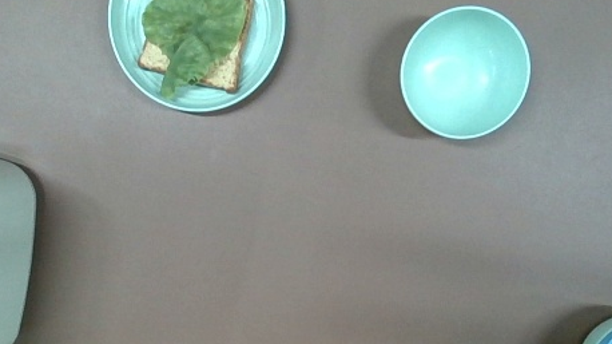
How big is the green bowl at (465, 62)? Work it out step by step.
Physical size: about 13.5 cm
Edges: (465, 7), (465, 138)
Apparent size = 138 - 7 = 131 px
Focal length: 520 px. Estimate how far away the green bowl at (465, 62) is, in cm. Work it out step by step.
Distance = focal length * physical size / apparent size = 520 * 13.5 / 131 = 53.6 cm
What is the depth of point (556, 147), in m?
0.60
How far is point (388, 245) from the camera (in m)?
0.63
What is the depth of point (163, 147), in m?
0.62
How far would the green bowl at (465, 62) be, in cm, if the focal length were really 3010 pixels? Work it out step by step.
Distance = focal length * physical size / apparent size = 3010 * 13.5 / 131 = 310.2 cm
